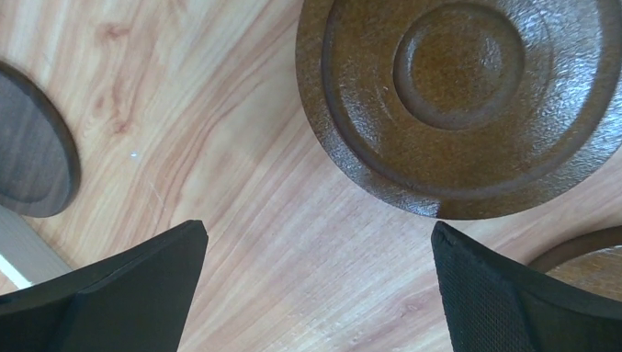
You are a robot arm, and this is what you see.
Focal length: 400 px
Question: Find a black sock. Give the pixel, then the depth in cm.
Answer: not in the image

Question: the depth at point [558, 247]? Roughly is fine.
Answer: about 15 centimetres

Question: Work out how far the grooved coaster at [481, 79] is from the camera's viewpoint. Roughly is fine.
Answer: about 13 centimetres

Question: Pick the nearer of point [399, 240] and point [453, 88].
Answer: point [453, 88]

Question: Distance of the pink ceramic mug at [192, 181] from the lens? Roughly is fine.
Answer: not visible

